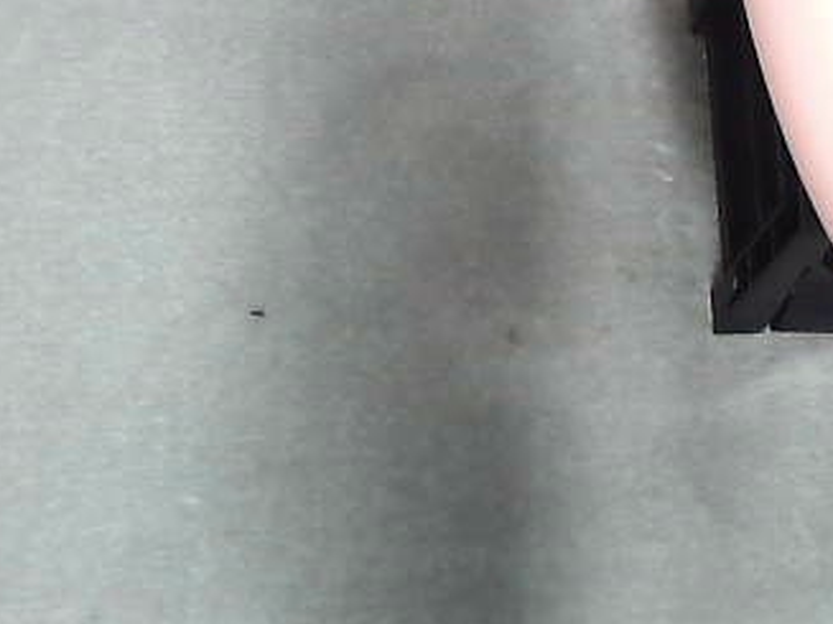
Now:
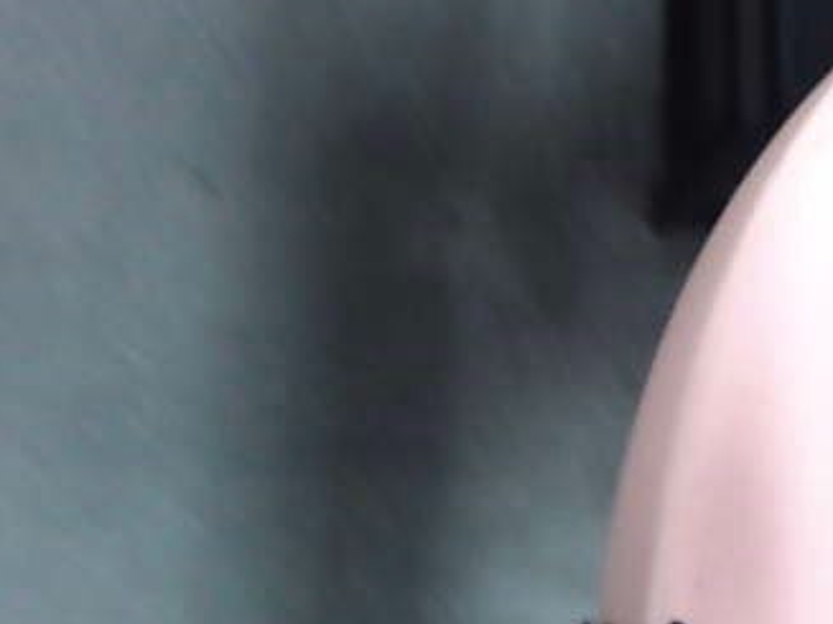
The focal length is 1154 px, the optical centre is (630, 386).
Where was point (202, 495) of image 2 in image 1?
out of view
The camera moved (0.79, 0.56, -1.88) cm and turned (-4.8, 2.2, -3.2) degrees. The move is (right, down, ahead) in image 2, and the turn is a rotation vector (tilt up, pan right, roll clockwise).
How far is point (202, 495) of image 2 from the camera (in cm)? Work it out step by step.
In image 1: out of view, so can't triangulate
Depth by eye: about 32.4 cm
